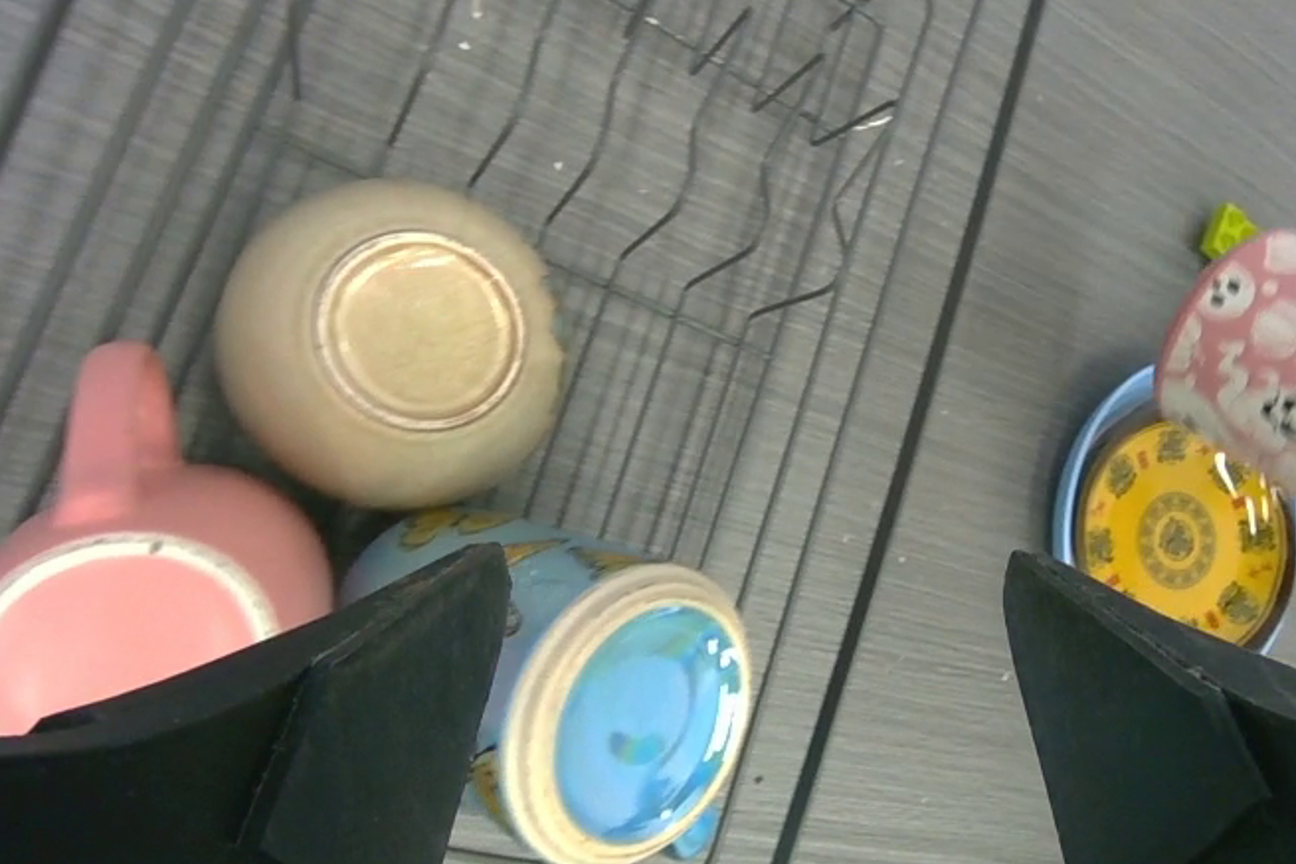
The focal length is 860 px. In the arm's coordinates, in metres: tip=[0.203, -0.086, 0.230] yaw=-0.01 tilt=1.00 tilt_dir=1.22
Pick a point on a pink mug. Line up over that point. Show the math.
Pink mug: pixel (171, 568)
Spot straight below the gripper: (595, 546)
Gap right in the image ≈ -0.096 m
Gap up in the image ≈ -0.002 m
Image right, in the arm's axes = (cos(yaw), sin(yaw)) = (cos(-0.01), sin(-0.01)) = (1.000, -0.010)
Image up, in the arm's axes = (-sin(yaw), cos(yaw)) = (0.010, 1.000)
Move = gap right × image right + gap up × image up = -0.096 × (1.000, -0.010) + (-0.002) × (0.010, 1.000) = (-0.096, -0.001) m
Goal = tip + move = (0.203, -0.086) + (-0.096, -0.001) = (0.107, -0.087) m
Distance to move = √((-0.096)² + (-0.001)²) = 0.096 m
Already lined up (within 0.02 m)? 0.096 ≥ 0.02, so no
